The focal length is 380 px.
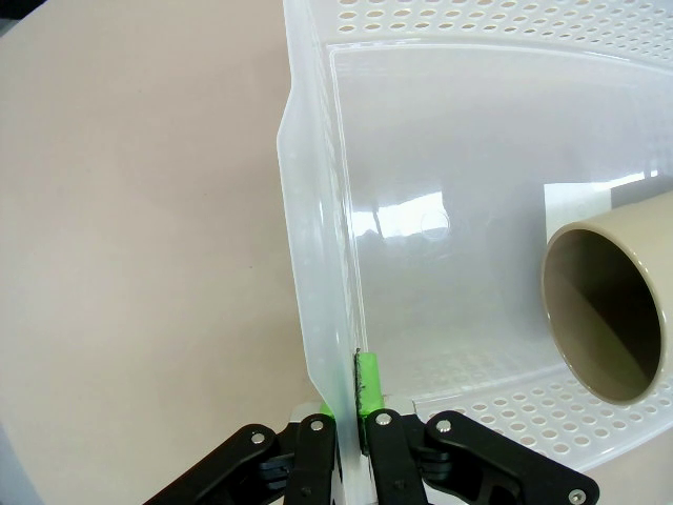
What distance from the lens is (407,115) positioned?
0.184 meters

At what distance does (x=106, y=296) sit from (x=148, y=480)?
173 millimetres

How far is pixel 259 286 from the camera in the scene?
226 mm

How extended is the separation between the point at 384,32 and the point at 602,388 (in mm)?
207

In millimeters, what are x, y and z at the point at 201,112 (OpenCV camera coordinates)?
(-83, -89, 212)

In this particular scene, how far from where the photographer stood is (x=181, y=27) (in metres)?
0.203

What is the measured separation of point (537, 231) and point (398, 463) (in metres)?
0.160

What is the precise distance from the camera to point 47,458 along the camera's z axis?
11.63 inches

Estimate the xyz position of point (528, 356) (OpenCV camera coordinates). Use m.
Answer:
(0.115, 0.059, 0.204)

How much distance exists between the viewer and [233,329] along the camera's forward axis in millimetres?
233

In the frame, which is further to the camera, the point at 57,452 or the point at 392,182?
the point at 57,452

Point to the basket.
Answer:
(315, 262)

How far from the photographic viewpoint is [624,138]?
0.584ft

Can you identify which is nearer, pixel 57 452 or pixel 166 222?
pixel 166 222

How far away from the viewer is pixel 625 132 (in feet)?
0.581

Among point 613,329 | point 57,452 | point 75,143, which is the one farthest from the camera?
point 57,452

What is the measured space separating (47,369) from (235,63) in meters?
0.305

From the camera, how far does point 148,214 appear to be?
0.747 ft
